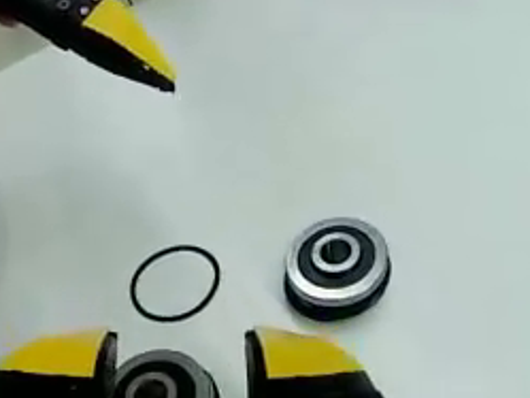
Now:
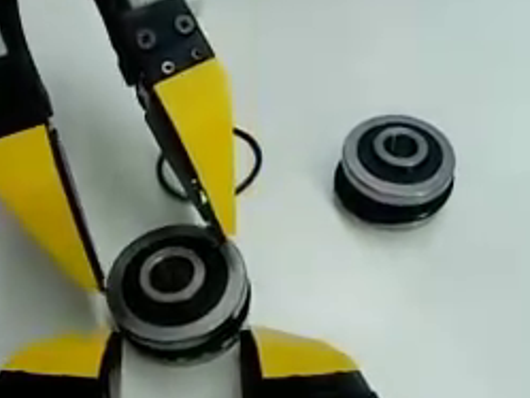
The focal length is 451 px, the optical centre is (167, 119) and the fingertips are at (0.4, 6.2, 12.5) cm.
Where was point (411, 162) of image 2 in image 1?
[347, 265]
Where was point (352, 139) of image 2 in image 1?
[293, 250]
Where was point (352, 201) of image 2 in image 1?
[300, 305]
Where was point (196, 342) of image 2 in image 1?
out of view
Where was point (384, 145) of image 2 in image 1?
[320, 255]
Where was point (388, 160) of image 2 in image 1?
[325, 269]
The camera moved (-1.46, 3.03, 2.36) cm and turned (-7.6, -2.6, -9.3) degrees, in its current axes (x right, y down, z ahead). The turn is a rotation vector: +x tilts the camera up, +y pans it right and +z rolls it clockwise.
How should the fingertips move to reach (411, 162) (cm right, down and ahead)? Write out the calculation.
Match in image 1: (347, 265)
Lens distortion: too large to triangulate
Depth by eye ≈ 13.1 cm
Right of the camera ≈ 7.9 cm
Down from the camera ≈ 1.4 cm
From the fingertips = (right, down, depth) − fingertips = (7.9, 1.4, 13.1) − (0.4, 6.2, 12.5) = (7.5, -4.8, 0.6) cm
Between the fingers? no
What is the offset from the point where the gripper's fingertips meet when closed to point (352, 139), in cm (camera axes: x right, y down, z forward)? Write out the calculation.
Match in image 1: (293, 250)
Lens distortion: too large to triangulate
Depth by eye ≈ 14.9 cm
Right of the camera ≈ 6.5 cm
Down from the camera ≈ 0.7 cm
From the fingertips = (right, down, depth) − fingertips = (6.5, 0.7, 14.9) − (0.4, 6.2, 12.5) = (6.1, -5.5, 2.4) cm
Between the fingers? no
